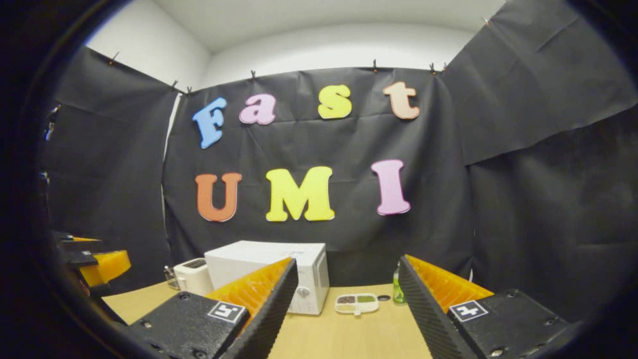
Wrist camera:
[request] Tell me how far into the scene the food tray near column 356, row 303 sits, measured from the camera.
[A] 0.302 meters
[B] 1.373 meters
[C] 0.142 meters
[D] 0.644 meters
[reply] [D] 0.644 meters
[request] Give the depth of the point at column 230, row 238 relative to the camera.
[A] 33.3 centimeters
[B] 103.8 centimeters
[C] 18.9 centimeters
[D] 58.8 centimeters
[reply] [B] 103.8 centimeters
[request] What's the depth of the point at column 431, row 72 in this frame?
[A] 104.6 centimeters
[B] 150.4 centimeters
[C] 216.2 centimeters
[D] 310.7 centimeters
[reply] [A] 104.6 centimeters
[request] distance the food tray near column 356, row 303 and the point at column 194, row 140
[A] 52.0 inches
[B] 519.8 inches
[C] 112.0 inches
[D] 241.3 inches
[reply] [A] 52.0 inches
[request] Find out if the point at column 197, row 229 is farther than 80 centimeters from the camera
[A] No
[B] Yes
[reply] [B] Yes
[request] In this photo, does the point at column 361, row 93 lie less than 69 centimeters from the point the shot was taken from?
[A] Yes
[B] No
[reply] [B] No
